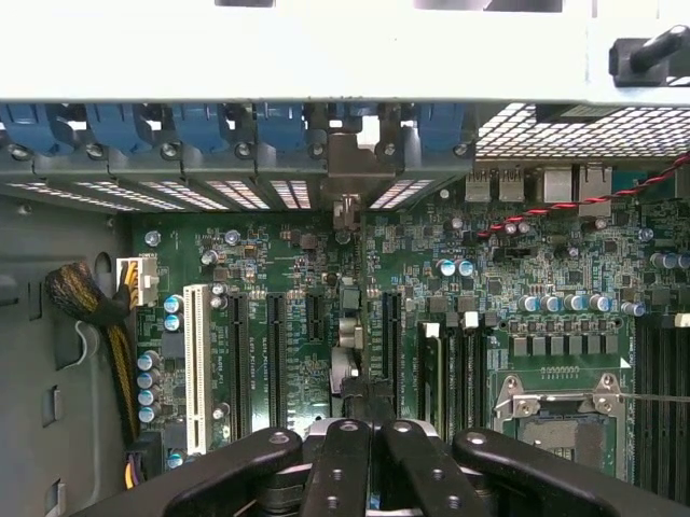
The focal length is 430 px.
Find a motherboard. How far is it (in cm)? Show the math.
Location: (504, 329)
Endpoints: (136, 319), (637, 334)
Apparent size = sqrt((637 - 136)^2 + (334 - 319)^2) = 501 px
Actual size: about 27.7 cm
Distance from the camera = focal length * actual size / apparent size = 430 * 27.7 / 501 = 23.8 cm
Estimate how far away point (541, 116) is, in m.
0.102
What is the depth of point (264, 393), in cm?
22.7
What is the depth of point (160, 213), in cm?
22.3
